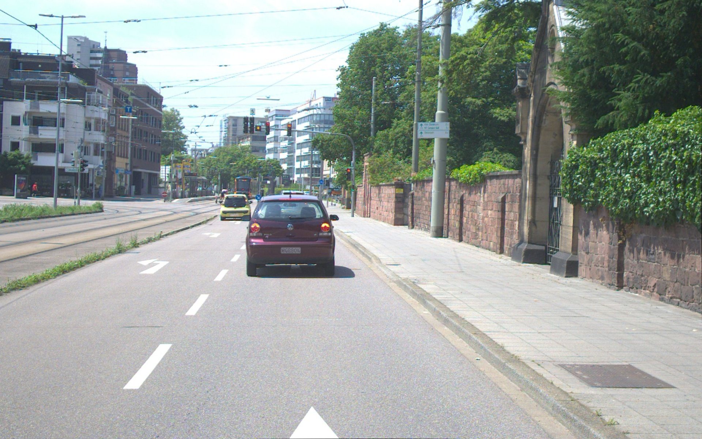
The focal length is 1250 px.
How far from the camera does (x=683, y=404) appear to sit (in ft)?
28.1

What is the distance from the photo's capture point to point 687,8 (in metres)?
17.7

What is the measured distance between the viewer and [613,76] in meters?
19.8

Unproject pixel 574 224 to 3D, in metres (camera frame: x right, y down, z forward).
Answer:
(4.03, 0.17, 22.37)

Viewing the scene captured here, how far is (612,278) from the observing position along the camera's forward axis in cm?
2008

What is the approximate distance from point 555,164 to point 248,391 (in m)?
17.0

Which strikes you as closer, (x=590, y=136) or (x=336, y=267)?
(x=590, y=136)

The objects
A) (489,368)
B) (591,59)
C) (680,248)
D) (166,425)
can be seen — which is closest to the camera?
(166,425)

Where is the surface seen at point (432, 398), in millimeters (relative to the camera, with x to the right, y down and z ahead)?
(620, 1350, 9276)

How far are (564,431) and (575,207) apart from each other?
1467 cm

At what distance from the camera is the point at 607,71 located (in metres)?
19.6

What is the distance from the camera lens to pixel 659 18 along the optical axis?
18072 mm

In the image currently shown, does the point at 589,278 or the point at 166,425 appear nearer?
the point at 166,425

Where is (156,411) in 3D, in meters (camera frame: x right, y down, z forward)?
(-1.32, 1.34, 8.61)

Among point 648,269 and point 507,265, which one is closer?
point 648,269

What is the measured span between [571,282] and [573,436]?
12567 mm

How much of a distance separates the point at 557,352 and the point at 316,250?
10.6 metres

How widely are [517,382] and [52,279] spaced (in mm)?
12600

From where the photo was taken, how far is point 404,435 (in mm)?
7859

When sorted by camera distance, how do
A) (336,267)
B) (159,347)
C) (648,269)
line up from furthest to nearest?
(336,267), (648,269), (159,347)

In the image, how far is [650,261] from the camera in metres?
17.9

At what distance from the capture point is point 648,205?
17247 millimetres

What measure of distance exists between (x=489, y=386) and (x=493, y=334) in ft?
8.84
